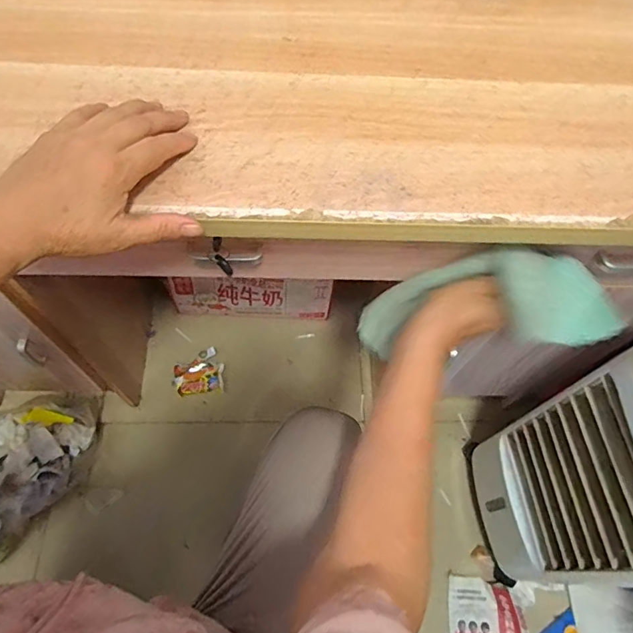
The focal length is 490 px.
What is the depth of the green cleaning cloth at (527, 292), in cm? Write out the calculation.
Endpoints: (357, 325), (616, 307)
Physical size ≈ 24.8 cm
Apparent size = √((616 - 357)² + (325 - 307)²) = 260 px
Distance from the camera = focal length · physical size / apparent size = 490 · 24.8 / 260 = 46.7 cm
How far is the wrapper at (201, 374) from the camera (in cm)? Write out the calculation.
Endpoints: (175, 389), (224, 365)
Physical size ≈ 11.4 cm
Apparent size = √((224 - 175)² + (389 - 365)²) = 55 px
Distance from the camera = focal length · physical size / apparent size = 490 · 11.4 / 55 = 101.6 cm
